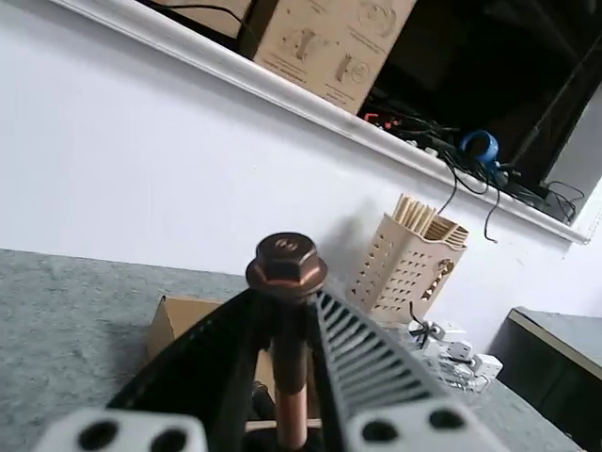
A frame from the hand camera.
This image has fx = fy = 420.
[INFO] camera-to-copper bolt at 285,324 distance: 5 inches
[INFO] the spot at 443,157 depth (from camera): 30 inches
[INFO] point-to-point distance the spot at 59,230–the spot at 185,212: 5 inches
[INFO] depth reading for the beige slotted holder at 403,263: 25 inches
[INFO] the spot at 185,212 z-depth: 20 inches
[INFO] farther from camera (the spot at 59,230 vs the spot at 19,413): The spot at 59,230
[INFO] camera range to the spot at 578,213: 40 inches
[INFO] the spot at 24,365 depth from viewpoint: 12 inches
